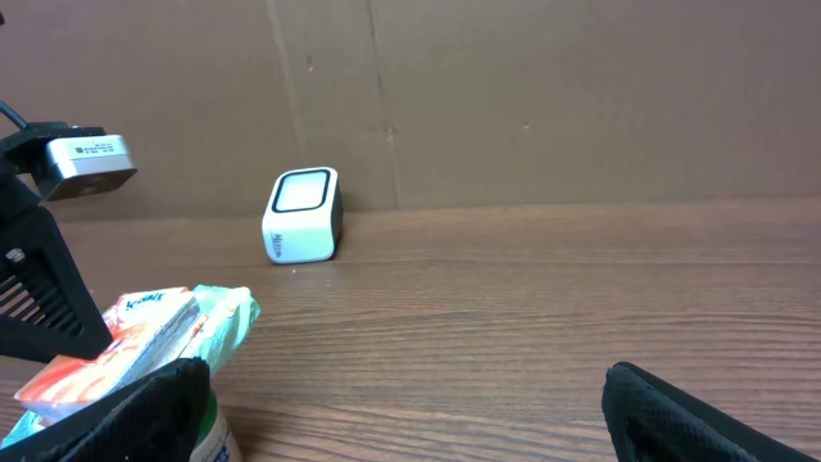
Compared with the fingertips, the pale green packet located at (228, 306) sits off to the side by 11.4 cm to the left.
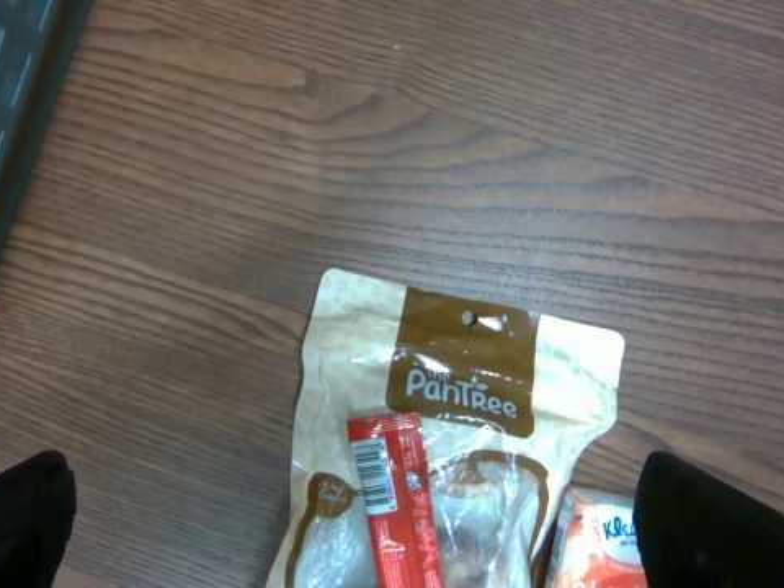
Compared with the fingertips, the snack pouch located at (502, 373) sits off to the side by 7.6 cm to the right.
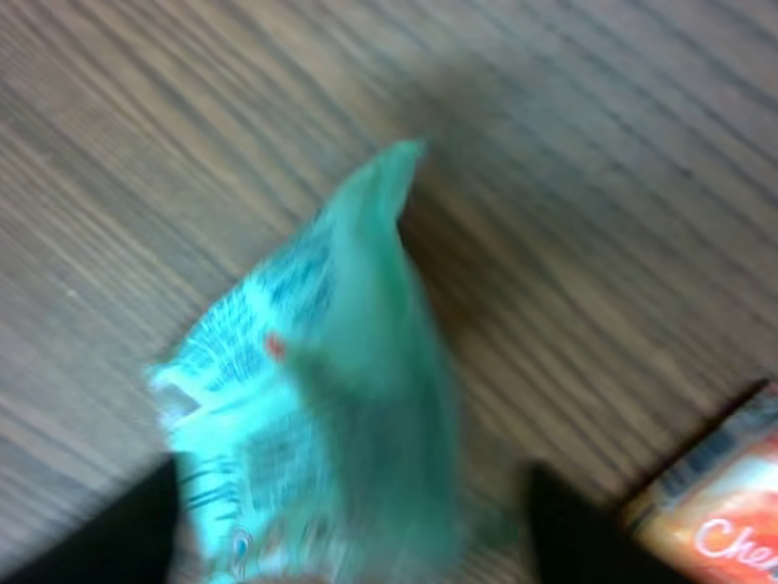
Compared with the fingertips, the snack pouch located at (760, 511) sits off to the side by 12.1 cm to the right.
